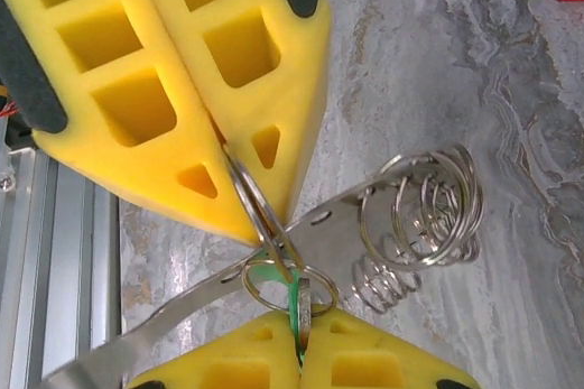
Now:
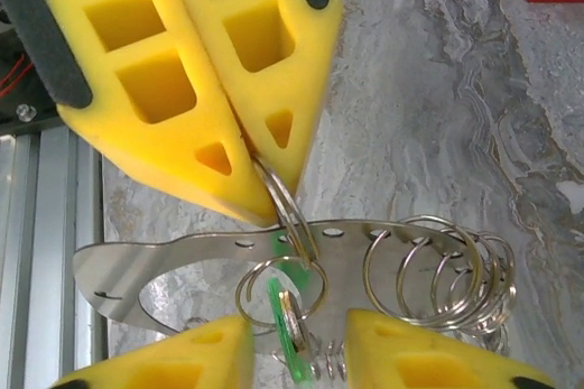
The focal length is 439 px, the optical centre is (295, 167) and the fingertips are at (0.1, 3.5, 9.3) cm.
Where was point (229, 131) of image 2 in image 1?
[211, 152]
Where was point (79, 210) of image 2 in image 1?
[95, 221]
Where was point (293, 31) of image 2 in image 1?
[278, 42]
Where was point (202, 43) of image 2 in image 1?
[181, 59]
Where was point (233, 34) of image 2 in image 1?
[214, 48]
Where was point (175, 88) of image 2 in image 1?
[157, 106]
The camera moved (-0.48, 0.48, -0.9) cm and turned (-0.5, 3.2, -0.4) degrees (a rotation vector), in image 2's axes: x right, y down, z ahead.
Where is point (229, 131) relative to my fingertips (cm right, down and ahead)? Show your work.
Same point in image 1: (211, 152)
Lens distortion: small
Corrected for the turn = (211, 152) rotated by (0.5, -3.2, 0.4) degrees = (185, 147)
Parallax in x = 185 - 229 = -44 px
Pixels from centre = 185 - 295 = -110 px
Depth = (focal length * move right - pixels from centre * move ahead) / parallax = (439 * (-0.48) - (-110) * (-0.9)) / (-44) = (-210.72 - 99) / (-44) = -309.72 / (-44) = 7.0 cm
Right of the camera = (x - centre x) * depth / focal length = (229 - 295) * 7.0 / 439 = -1.1 cm
Down from the camera = (y - centre y) * depth / focal length = (131 - 167) * 7.0 / 439 = -0.6 cm
From the fingertips = (right, down, depth) - fingertips = (-1.1, -0.6, 7.0) - (0.1, 3.5, 9.3) = (-1.2, -4.1, -2.3) cm
Between the fingers? no
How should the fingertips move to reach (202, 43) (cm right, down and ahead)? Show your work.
Same point in image 1: (181, 59)
Lens distortion: small
Corrected for the turn = (181, 59) rotated by (0.5, -3.2, 0.4) degrees = (155, 52)
Parallax in x = 155 - 202 = -47 px
Pixels from centre = 155 - 295 = -140 px
Depth = (focal length * move right - pixels from centre * move ahead) / parallax = (439 * (-0.48) - (-140) * (-0.9)) / (-47) = (-210.72 - 126) / (-47) = -336.72 / (-47) = 7.2 cm
Right of the camera = (x - centre x) * depth / focal length = (202 - 295) * 7.2 / 439 = -1.5 cm
Down from the camera = (y - centre y) * depth / focal length = (43 - 167) * 7.2 / 439 = -2.0 cm
From the fingertips = (right, down, depth) - fingertips = (-1.5, -2.0, 7.2) - (0.1, 3.5, 9.3) = (-1.6, -5.5, -2.1) cm
Between the fingers? no
